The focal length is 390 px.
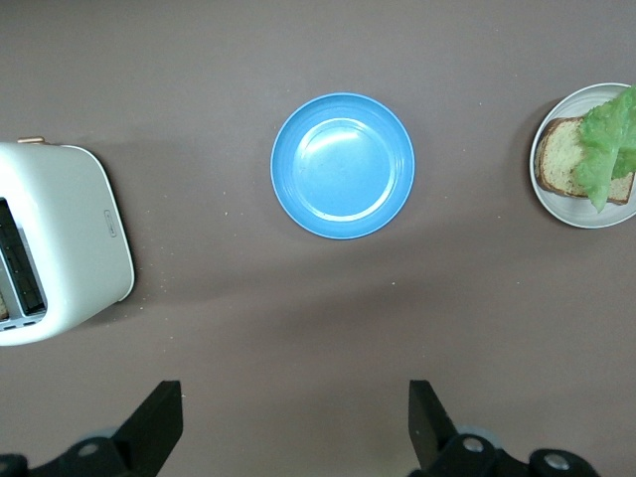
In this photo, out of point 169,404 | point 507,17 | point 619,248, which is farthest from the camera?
point 619,248

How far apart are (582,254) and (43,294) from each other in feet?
2.376

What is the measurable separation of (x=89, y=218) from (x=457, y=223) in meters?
0.503

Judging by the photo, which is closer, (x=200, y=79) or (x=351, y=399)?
(x=200, y=79)

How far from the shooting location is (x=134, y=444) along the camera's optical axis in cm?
11.4

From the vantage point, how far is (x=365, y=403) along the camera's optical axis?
24.52 inches

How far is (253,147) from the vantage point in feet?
1.802

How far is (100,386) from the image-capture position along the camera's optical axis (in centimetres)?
61.1

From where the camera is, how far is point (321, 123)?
0.533 m

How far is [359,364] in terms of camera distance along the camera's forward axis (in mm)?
610

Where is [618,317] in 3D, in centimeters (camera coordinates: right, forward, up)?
(46.9, 60.2, -11.8)

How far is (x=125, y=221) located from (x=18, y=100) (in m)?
0.215

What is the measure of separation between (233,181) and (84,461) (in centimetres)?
48.6

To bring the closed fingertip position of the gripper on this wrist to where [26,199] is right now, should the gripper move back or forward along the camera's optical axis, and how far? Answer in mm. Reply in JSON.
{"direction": "forward", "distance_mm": 234}

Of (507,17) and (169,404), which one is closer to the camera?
(169,404)

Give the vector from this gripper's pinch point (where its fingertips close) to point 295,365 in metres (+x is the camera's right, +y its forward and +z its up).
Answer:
(-0.030, 0.445, -0.132)

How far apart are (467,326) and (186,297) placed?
0.438 metres

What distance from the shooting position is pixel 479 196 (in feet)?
1.859

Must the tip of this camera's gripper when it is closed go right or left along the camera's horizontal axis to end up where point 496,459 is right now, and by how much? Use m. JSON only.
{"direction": "right", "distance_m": 0.056}

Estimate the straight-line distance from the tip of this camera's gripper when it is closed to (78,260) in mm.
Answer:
390

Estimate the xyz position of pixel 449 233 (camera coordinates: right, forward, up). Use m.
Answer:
(0.192, 0.576, 0.015)

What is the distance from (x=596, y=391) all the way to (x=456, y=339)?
25.4cm

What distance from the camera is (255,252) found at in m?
0.576

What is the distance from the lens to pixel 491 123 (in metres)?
0.549

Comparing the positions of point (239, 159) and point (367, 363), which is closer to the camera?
point (239, 159)

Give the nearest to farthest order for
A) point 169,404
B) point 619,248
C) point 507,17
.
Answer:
1. point 169,404
2. point 507,17
3. point 619,248

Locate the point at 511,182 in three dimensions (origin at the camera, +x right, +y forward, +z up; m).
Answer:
(0.280, 0.564, 0.089)
